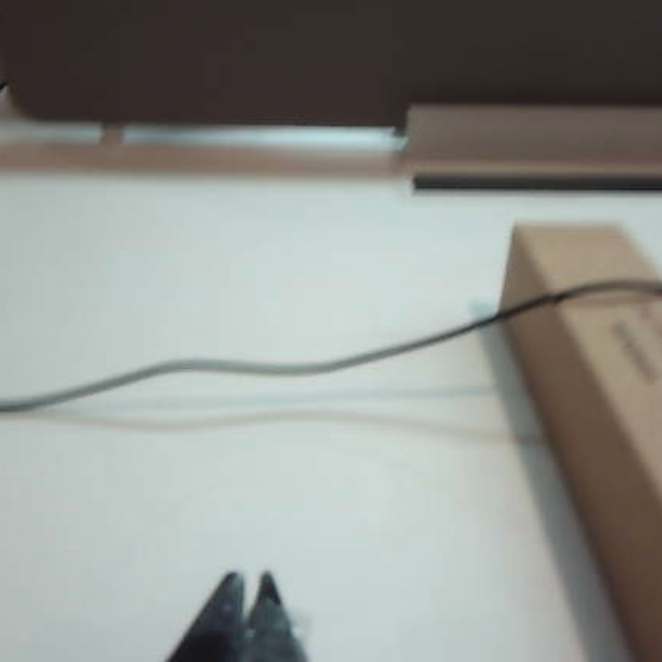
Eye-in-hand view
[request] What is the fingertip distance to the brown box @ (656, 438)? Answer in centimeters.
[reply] 21.9
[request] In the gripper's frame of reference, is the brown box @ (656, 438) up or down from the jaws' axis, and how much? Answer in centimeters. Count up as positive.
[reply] -9.1
